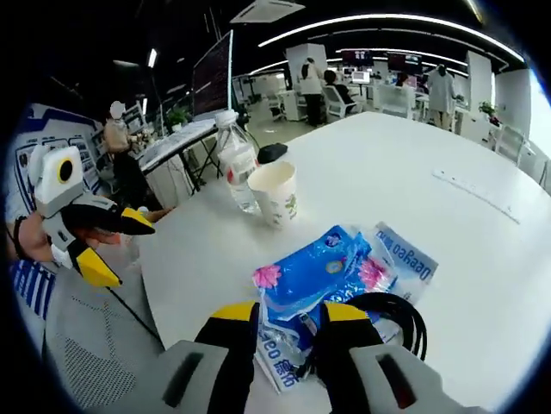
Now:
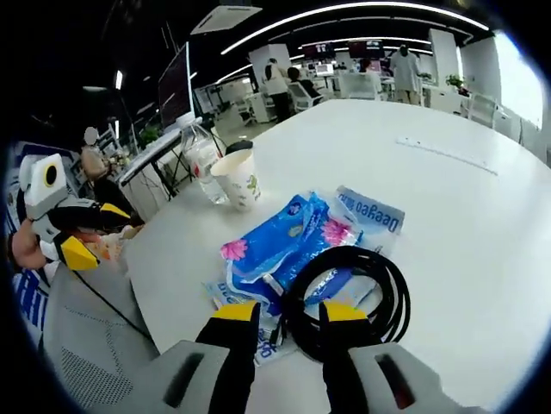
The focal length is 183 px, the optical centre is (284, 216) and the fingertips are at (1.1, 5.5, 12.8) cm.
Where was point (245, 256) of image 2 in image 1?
[278, 284]
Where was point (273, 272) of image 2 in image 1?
[309, 311]
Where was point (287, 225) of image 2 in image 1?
[325, 258]
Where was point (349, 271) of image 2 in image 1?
[379, 314]
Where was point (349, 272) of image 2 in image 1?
[378, 316]
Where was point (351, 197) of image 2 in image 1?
[390, 237]
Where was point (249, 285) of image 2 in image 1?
[284, 322]
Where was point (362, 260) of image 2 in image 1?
[389, 305]
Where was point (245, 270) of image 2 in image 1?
[279, 302]
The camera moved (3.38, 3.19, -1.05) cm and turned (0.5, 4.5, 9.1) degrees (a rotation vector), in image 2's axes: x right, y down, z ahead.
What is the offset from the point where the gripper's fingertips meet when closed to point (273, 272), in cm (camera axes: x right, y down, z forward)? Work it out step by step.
Match in image 1: (309, 311)
Lens distortion: too large to triangulate
Depth ≈ 15.8 cm
Right of the camera ≈ -1.0 cm
Down from the camera ≈ 5.1 cm
Offset = (right, down, depth) − fingertips = (-1.0, 5.1, 15.8) − (1.1, 5.5, 12.8) = (-2.1, -0.4, 3.0) cm
Is that point where the fingertips would close? no
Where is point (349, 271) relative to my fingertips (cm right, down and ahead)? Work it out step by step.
Match in image 1: (379, 314)
Lens distortion: too large to triangulate
Depth ≈ 16.3 cm
Right of the camera ≈ 6.3 cm
Down from the camera ≈ 5.3 cm
Offset = (right, down, depth) − fingertips = (6.3, 5.3, 16.3) − (1.1, 5.5, 12.8) = (5.2, -0.2, 3.5) cm
Is that point where the fingertips would close? no
